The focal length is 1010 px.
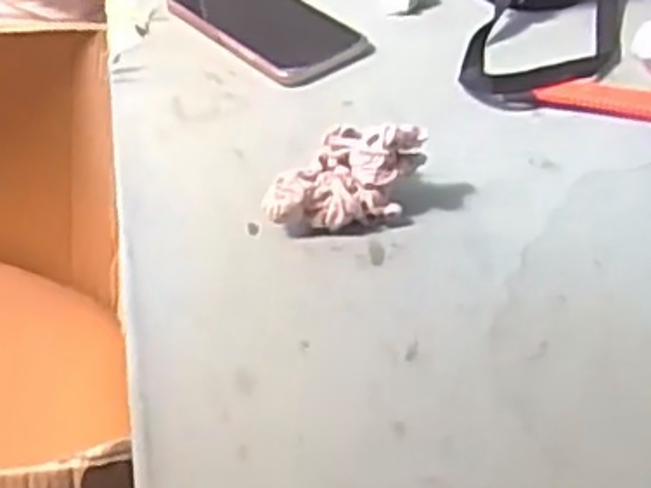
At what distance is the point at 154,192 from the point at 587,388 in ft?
0.968

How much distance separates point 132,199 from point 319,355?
0.195 m

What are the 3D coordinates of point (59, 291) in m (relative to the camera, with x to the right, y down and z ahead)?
(-0.301, 0.055, 1.131)

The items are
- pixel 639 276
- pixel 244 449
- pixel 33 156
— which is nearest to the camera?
pixel 244 449

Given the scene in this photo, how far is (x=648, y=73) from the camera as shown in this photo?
66.5cm

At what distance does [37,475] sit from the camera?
1.849 ft

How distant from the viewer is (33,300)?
1.119m

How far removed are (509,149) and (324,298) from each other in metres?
0.176

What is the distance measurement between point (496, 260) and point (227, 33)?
1.041ft

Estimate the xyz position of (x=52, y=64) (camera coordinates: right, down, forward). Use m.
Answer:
(-0.261, -0.171, 0.938)

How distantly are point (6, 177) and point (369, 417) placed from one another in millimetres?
672

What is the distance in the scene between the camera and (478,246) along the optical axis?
1.917ft

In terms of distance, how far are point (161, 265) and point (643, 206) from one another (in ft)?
0.914

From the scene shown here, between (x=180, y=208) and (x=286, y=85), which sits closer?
(x=180, y=208)

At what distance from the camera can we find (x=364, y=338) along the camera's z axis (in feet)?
1.747

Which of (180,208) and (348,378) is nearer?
(348,378)

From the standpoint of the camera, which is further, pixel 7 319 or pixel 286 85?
pixel 7 319

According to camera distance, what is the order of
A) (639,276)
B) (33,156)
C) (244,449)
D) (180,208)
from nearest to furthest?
(244,449) < (639,276) < (180,208) < (33,156)

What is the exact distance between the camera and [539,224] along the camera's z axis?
1.953 ft

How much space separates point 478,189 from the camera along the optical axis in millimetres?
620

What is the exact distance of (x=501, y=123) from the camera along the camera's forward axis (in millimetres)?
681

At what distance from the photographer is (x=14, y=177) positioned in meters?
1.042

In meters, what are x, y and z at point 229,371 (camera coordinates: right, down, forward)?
(-0.049, 0.064, 0.516)
